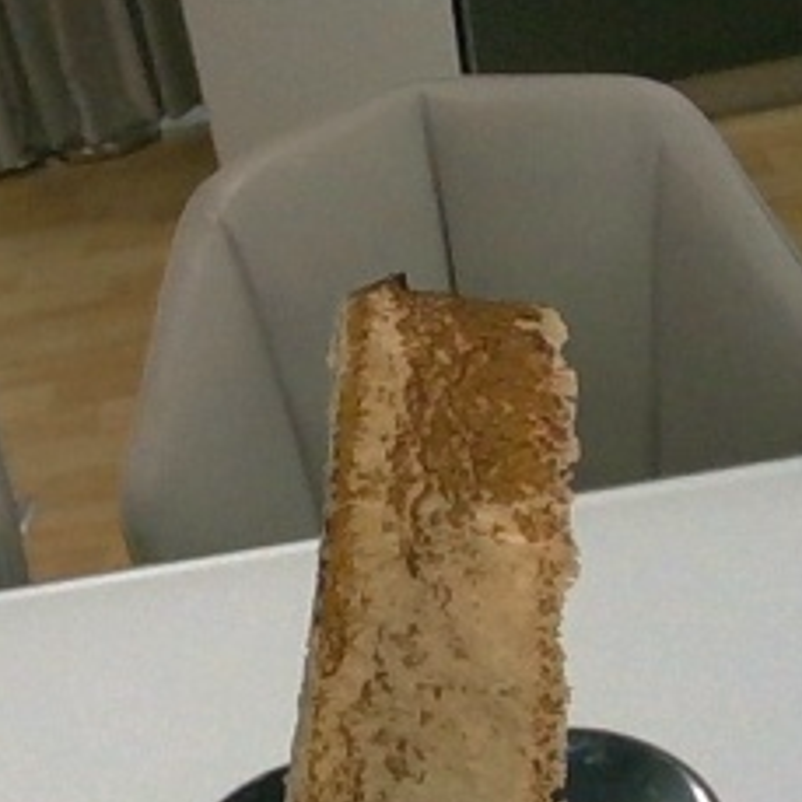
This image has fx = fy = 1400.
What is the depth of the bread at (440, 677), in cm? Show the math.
Real size ~ 1.7 cm
Opposite edges: (310, 664), (564, 691)
Size in the image = sqrt((564 - 310)**2 + (691 - 664)**2) = 255 px
Depth = focal length * real size / size in the image = 1400 * 1.7 / 255 = 9.3 cm
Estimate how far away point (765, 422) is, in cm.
87.5
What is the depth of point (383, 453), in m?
0.100
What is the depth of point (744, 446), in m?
0.891
